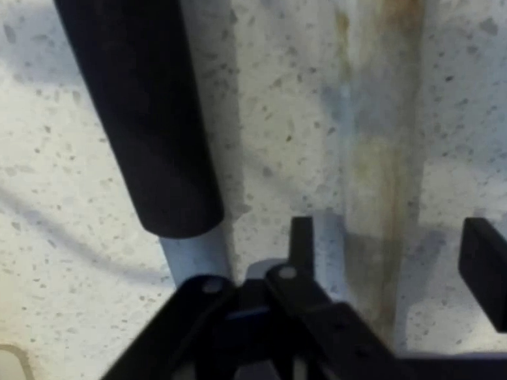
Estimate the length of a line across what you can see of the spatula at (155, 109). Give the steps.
Physical size ≈ 2.6 cm
Edge pixels: (103, 128), (196, 96)
Size in pixels = sqrt((196 - 103)^2 + (128 - 96)^2) = 98 px
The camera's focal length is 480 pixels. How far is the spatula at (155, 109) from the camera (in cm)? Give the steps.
Depth = focal length * physical size / size in pixels = 480 * 2.6 / 98 = 12.7 cm
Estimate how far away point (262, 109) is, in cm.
14.6
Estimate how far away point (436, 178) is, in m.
0.169
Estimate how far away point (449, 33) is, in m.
0.139
